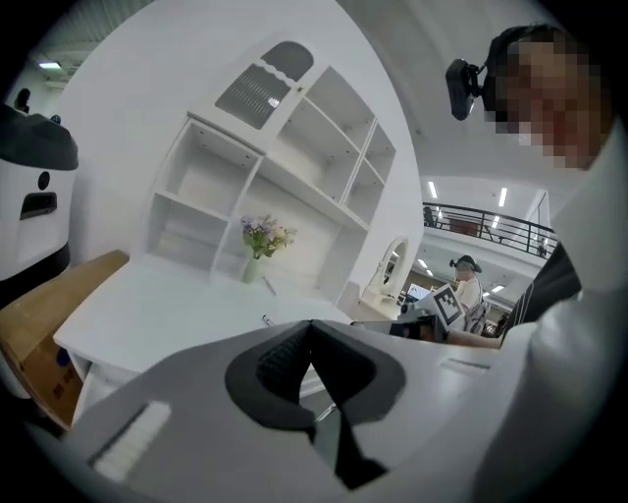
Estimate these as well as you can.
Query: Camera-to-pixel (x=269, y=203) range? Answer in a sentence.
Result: The image puts pixel (x=269, y=203) at a depth of 75.5 centimetres.
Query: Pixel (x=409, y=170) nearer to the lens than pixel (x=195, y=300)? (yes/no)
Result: no
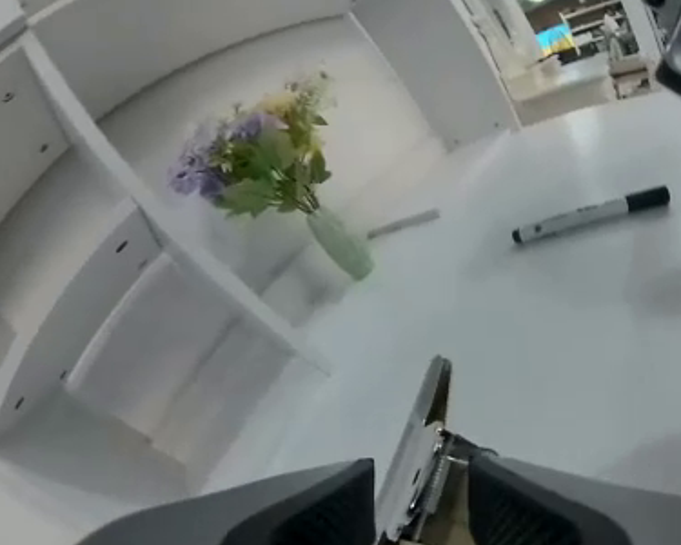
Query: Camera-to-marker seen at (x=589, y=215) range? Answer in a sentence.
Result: The image puts the marker seen at (x=589, y=215) at a depth of 17.3 centimetres.
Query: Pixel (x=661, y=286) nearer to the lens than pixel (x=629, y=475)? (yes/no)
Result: no
